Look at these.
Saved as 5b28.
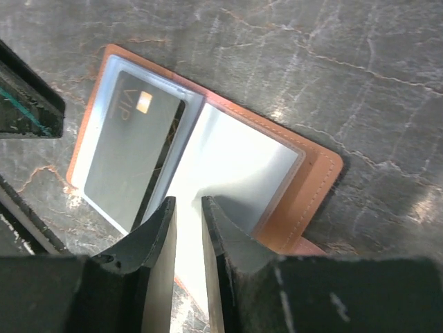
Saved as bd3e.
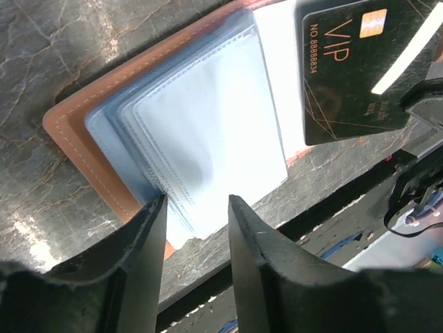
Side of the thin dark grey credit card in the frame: right.
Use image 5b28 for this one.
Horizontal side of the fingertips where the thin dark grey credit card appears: left
